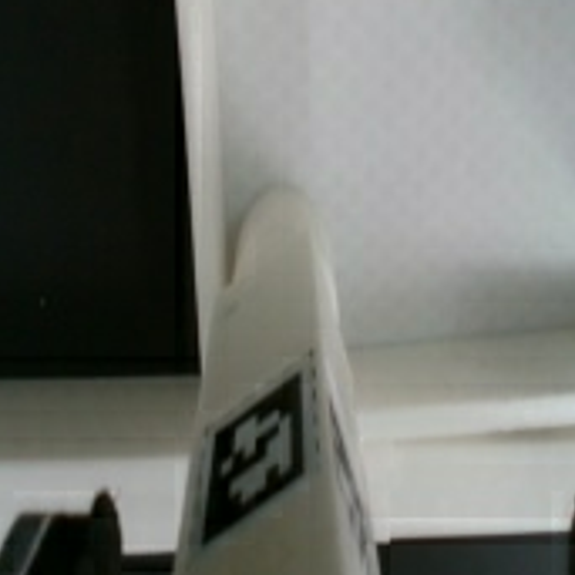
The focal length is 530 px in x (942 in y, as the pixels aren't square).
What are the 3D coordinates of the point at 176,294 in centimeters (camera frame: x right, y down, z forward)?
(-4.0, 0.1, 19.2)

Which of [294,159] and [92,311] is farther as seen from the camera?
[92,311]

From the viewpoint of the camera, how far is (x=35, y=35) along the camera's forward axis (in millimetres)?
171

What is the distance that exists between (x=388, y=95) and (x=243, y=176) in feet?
0.168

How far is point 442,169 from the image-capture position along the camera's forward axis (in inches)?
7.24

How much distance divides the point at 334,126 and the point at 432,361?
5.5 centimetres

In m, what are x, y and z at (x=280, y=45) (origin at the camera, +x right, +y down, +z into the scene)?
(-0.002, -0.044, 0.172)

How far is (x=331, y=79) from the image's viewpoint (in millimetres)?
175

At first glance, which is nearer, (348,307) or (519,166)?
(348,307)

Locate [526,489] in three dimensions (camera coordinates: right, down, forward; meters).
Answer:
(0.084, 0.040, 0.184)

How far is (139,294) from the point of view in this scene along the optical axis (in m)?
0.192

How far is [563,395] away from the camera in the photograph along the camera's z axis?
156 millimetres

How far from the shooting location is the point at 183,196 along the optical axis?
7.26 inches

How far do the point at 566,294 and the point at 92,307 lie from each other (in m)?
0.172

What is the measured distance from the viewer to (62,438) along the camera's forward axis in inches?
7.14

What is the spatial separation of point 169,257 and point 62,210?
3.6 centimetres

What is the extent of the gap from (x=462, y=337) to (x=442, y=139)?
0.133ft

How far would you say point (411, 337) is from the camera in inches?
6.54

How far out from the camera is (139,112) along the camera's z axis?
178 millimetres

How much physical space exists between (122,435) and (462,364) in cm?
11.1
